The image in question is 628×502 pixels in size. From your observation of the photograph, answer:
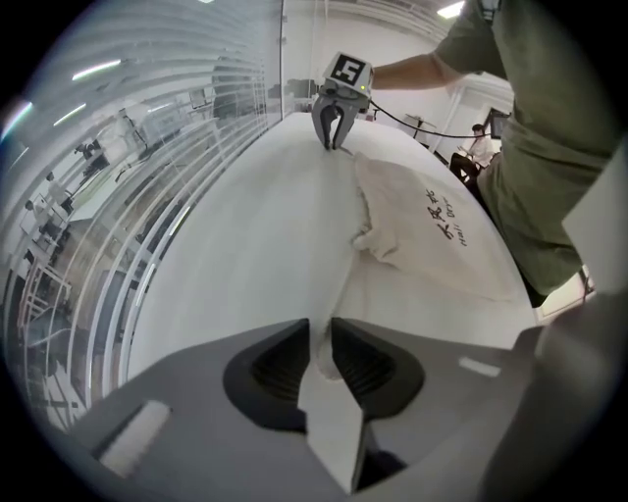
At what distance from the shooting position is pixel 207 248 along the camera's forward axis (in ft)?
0.462

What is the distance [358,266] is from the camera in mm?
142

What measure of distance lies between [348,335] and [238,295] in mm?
95

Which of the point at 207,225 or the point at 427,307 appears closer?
the point at 427,307

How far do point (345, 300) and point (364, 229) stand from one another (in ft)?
0.272

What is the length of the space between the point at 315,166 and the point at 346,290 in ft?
0.743

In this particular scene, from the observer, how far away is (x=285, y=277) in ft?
0.429

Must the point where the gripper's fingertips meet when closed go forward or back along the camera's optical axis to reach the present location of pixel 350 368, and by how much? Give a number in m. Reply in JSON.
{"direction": "back", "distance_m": 0.029}

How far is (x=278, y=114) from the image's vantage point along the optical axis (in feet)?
1.465

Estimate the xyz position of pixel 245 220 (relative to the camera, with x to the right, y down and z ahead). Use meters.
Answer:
(-0.083, -0.036, 0.166)

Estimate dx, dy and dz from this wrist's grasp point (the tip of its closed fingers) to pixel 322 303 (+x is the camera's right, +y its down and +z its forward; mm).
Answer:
(-2, -8, 10)

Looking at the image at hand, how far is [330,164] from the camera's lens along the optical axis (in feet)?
0.835

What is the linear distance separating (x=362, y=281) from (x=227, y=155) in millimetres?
323

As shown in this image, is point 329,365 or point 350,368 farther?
point 329,365

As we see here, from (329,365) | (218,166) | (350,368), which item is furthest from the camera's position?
(218,166)

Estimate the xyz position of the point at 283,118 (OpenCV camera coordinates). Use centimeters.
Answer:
(-13.0, -54.1, 48.1)

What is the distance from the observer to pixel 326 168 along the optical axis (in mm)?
245

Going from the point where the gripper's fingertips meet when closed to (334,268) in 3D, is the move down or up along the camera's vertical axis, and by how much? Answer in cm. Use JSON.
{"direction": "up", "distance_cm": 3.6}

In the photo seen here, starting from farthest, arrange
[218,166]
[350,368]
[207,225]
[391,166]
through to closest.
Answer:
1. [391,166]
2. [218,166]
3. [207,225]
4. [350,368]

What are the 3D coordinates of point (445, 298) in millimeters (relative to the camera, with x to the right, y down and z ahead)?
(142, 53, 125)

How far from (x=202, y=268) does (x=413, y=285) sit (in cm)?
21.4

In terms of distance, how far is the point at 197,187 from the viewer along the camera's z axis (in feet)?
0.595

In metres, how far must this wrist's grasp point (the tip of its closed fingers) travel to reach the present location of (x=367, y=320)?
0.037

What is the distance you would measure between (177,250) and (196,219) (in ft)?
0.164

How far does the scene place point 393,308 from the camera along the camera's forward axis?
0.396ft

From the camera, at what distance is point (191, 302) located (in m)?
0.108
